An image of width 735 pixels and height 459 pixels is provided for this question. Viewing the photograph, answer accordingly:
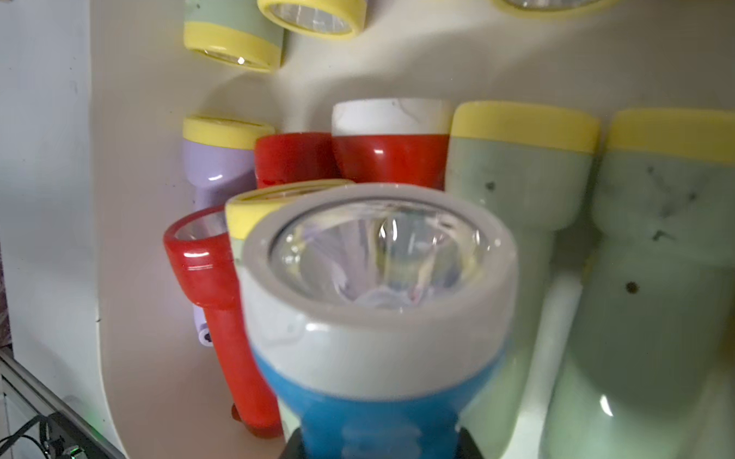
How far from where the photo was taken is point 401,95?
0.566 ft

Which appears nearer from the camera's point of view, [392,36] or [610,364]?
[610,364]

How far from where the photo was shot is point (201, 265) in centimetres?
16.1

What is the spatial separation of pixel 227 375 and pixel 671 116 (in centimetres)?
20.3

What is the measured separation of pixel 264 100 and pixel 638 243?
198 millimetres

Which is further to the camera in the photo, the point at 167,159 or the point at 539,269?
the point at 167,159

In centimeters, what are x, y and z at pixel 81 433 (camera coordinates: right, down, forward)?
(-33.5, 22.4, 43.7)

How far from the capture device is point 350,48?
18.6 cm

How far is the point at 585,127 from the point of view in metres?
0.10

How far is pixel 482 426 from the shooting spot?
0.403 feet

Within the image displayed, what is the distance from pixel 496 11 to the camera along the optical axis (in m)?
0.14

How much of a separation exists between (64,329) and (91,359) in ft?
0.21

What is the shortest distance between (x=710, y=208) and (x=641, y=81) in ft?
0.19

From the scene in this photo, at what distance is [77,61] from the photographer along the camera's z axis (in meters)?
0.34

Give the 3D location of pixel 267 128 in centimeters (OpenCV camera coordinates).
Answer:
(-5.3, -5.0, 20.0)

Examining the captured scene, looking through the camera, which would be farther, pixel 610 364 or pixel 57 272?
pixel 57 272

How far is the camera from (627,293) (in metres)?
0.10
